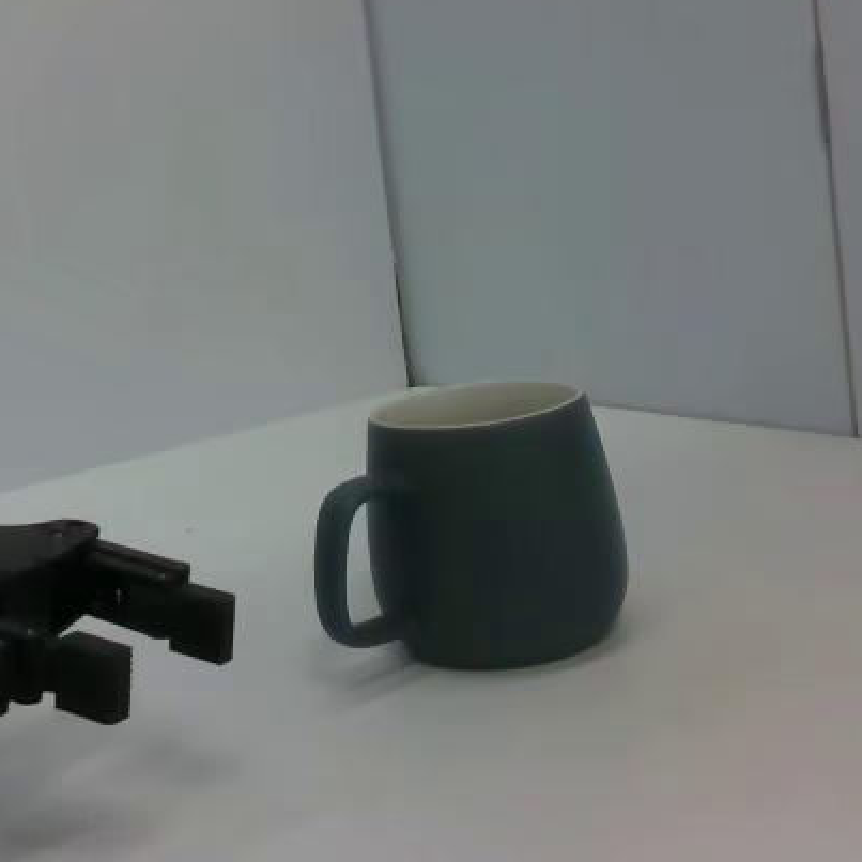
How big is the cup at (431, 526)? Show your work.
Real size: about 11.1 cm
Opposite edges: (317, 526), (621, 526)
Size in pixels = 621 - 317 = 304 px
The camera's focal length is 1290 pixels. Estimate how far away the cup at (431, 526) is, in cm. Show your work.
Depth = focal length * real size / size in pixels = 1290 * 11.1 / 304 = 47.1 cm
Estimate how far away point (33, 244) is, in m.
0.86
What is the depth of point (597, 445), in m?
0.48
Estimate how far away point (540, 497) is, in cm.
45.5
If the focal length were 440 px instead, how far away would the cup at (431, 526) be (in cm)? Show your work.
Depth = focal length * real size / size in pixels = 440 * 11.1 / 304 = 16.1 cm
